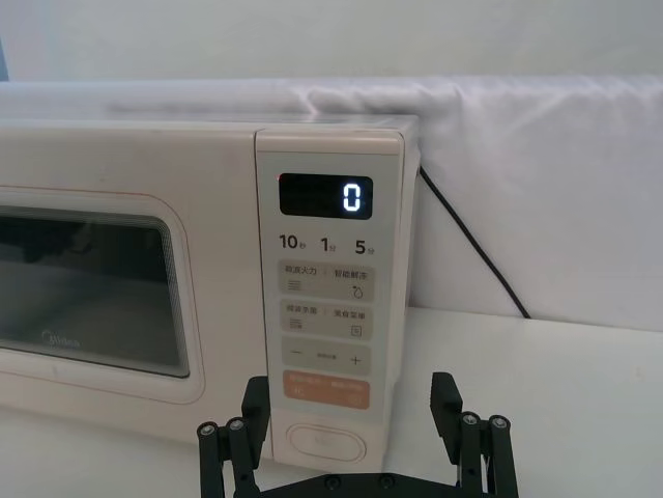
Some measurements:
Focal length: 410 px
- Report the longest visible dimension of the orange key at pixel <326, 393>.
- 0.058 meters
